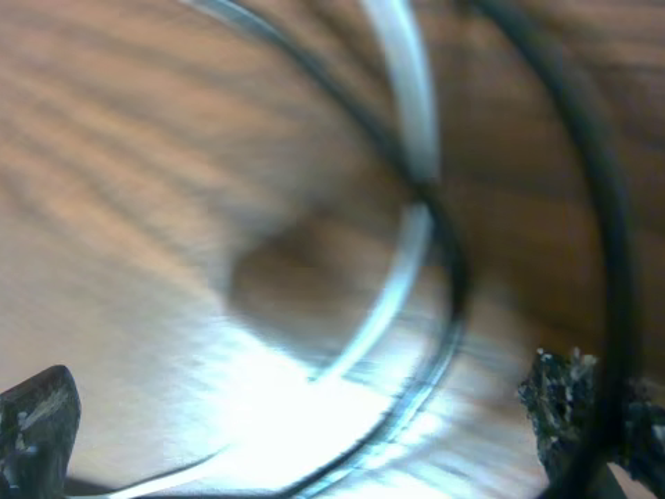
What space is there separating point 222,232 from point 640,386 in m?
0.100

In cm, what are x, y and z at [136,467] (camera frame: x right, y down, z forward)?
(-6.5, 7.2, 14.2)

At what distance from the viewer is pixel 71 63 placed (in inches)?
5.16

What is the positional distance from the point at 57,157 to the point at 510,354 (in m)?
0.142

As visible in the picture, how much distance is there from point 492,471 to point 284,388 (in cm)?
5.3

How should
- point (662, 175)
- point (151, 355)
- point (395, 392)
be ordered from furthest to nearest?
point (151, 355) → point (395, 392) → point (662, 175)

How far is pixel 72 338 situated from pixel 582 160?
0.154 metres

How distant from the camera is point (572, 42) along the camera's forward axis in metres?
0.091

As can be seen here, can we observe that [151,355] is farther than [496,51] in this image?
Yes

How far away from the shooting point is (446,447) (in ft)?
0.355

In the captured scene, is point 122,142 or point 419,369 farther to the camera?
point 122,142

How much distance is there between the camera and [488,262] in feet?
0.329

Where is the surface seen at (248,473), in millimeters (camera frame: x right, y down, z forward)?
(-24, 64, 128)

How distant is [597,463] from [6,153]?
0.605 feet

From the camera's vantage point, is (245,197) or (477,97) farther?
(245,197)

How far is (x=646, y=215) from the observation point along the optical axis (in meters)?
0.090

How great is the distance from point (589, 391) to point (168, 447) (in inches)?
4.56

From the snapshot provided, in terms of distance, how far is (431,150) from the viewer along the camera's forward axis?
101 millimetres

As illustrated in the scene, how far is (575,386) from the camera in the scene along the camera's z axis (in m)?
0.088

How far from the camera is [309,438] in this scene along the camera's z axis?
0.120 metres

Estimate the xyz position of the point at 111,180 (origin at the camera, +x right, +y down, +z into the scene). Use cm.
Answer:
(-6.7, -2.1, 13.1)

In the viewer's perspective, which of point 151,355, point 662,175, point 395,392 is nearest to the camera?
point 662,175

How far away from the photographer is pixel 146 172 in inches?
4.98
